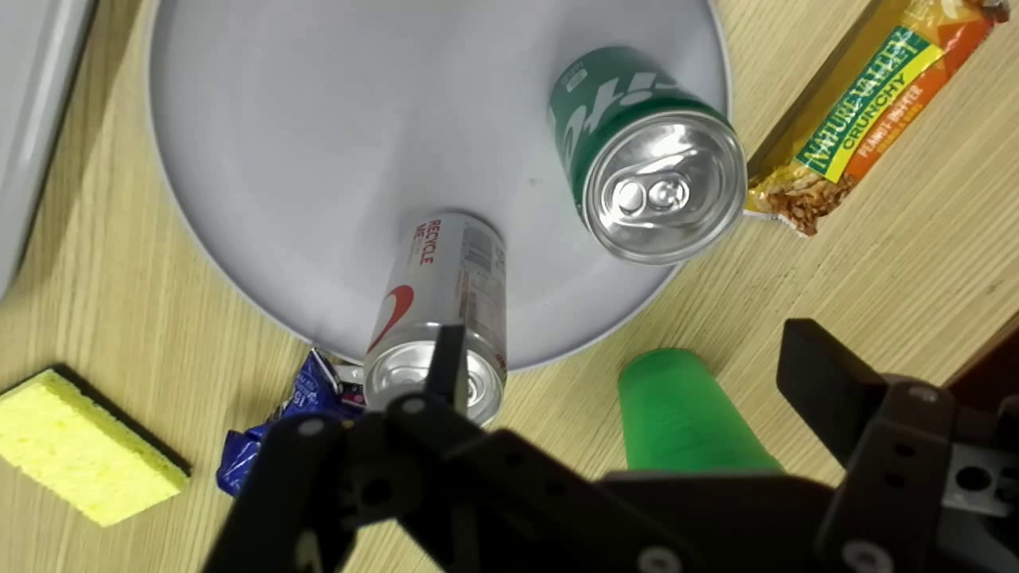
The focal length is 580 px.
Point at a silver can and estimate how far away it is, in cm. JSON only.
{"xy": [445, 278], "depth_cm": 24.2}
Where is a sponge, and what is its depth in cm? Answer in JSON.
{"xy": [88, 445], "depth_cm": 35.3}
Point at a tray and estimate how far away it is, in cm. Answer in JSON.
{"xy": [23, 104], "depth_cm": 26.2}
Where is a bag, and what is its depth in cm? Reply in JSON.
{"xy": [314, 391], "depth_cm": 31.1}
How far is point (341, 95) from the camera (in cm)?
26.7
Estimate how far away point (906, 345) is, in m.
0.361
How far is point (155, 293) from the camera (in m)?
0.321
